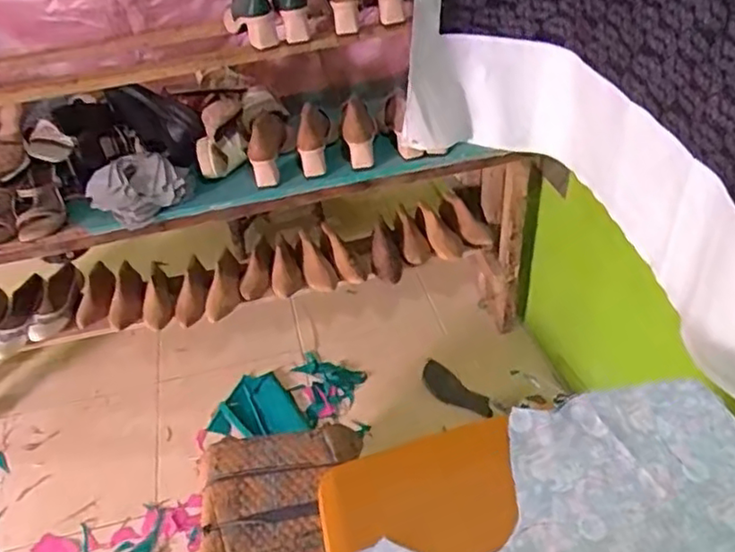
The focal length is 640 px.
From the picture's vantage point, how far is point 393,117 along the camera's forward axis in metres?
1.338

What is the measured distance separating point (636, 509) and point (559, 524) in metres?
0.081

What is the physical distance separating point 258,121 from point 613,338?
1049mm

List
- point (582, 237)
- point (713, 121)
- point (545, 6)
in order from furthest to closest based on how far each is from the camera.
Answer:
point (582, 237) > point (545, 6) > point (713, 121)

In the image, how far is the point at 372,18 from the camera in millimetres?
1406

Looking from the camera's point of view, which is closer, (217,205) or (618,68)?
(618,68)

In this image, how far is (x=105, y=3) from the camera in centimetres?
139.3

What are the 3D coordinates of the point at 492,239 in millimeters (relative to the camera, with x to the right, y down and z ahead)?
(351, -102, 1808)

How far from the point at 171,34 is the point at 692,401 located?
4.285 feet

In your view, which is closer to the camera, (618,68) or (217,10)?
(618,68)

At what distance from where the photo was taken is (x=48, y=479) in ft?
5.327

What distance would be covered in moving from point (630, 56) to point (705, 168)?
286 mm

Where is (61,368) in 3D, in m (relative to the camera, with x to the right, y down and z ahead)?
(-0.900, 0.272, 1.892)

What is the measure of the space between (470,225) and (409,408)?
0.536m

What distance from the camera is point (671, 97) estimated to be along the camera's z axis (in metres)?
0.953

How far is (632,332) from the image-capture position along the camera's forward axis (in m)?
1.644

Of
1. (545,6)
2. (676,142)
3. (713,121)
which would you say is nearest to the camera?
(713,121)

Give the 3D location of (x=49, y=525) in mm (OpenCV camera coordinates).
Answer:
(-742, 582, 1502)

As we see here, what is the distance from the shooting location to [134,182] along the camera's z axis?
1.309 metres

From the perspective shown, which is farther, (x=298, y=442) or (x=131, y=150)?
(x=131, y=150)

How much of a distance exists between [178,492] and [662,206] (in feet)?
3.998

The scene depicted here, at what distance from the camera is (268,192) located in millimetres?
1355

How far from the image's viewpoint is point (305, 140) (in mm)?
1387
